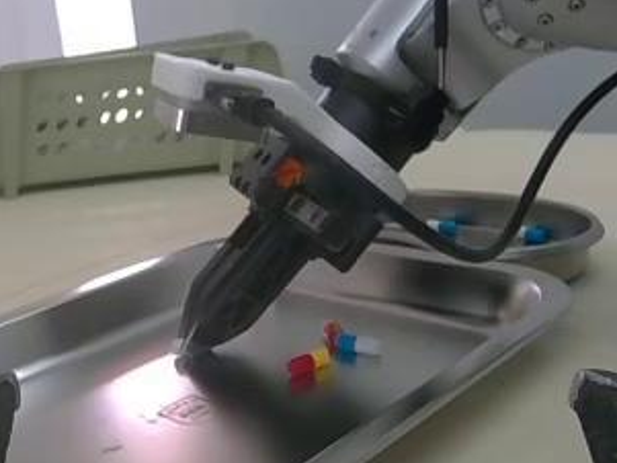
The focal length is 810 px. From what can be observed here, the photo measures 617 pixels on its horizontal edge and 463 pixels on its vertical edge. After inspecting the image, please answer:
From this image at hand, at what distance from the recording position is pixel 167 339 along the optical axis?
0.399 metres

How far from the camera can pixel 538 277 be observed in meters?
0.375

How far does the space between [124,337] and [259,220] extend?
0.105 m

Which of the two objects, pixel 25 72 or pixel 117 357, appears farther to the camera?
pixel 25 72

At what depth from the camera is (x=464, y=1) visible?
340mm

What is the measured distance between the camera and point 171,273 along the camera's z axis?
1.448ft

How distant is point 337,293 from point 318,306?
1.5cm

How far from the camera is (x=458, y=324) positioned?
1.259ft

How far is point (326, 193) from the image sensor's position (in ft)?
1.126

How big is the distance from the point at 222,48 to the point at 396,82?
43.3 cm

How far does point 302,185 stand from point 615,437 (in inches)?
10.02

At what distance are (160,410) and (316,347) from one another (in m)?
0.082

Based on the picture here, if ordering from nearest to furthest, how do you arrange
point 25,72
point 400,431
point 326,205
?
point 400,431 → point 326,205 → point 25,72

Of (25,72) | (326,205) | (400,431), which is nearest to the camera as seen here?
(400,431)

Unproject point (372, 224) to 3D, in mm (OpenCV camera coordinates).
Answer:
(27, -2, 352)

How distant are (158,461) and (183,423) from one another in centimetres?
3.0

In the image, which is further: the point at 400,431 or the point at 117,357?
the point at 117,357

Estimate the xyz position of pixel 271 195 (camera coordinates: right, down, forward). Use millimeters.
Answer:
(-16, -15, 345)

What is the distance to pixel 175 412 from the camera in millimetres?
324

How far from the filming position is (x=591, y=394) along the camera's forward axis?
10.2 cm

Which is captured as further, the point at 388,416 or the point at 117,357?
the point at 117,357

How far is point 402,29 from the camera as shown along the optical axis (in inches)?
14.15

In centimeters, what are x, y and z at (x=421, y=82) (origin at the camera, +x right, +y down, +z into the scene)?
(4.8, -6.3, 36.3)
